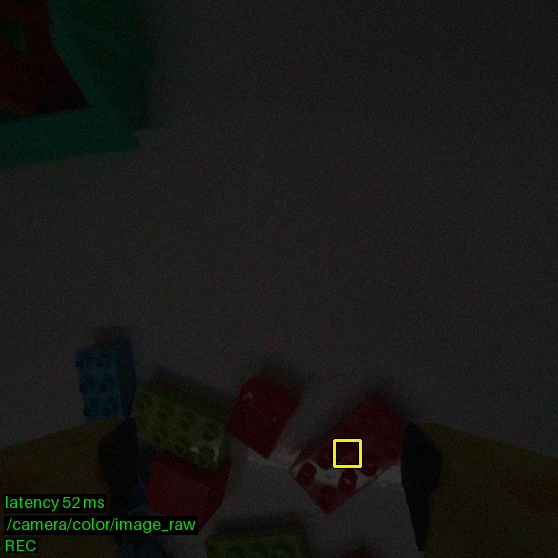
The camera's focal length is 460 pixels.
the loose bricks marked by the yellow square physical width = 0.032 metres
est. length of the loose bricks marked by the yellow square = 0.066 metres
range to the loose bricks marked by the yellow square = 0.240 metres
